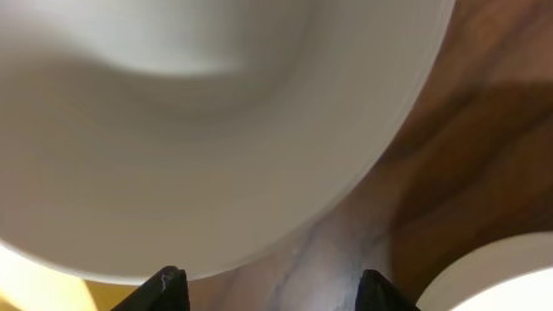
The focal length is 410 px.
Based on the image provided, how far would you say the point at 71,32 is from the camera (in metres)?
0.16

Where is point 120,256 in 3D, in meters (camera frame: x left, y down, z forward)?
(0.047, 0.030, 0.122)

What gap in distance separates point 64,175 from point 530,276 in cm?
14.2

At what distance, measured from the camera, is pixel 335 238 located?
15.9 cm

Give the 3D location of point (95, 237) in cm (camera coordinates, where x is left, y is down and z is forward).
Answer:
(5.7, 2.6, 12.6)

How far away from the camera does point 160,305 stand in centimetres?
8.5

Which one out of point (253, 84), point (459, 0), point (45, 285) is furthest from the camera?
point (45, 285)

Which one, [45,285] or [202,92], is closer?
[202,92]

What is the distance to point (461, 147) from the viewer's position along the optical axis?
142 mm

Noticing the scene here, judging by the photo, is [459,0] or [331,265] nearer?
[459,0]

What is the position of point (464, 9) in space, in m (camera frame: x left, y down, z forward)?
(-0.061, -0.048, 0.134)

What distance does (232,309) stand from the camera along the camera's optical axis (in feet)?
0.58

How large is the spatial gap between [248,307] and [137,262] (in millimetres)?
69

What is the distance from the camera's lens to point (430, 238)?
15.1 cm

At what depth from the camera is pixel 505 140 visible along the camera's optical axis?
0.454 ft

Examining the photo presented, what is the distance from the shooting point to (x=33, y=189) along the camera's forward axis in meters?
0.13

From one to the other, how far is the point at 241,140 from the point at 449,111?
2.92 inches

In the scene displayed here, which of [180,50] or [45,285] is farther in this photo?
[45,285]

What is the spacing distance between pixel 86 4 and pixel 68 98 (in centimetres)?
4.0

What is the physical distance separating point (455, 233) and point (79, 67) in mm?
159

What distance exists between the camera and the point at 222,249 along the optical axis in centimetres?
12.3

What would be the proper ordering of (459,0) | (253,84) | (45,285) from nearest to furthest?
(459,0)
(253,84)
(45,285)

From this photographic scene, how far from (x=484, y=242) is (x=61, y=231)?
142 millimetres
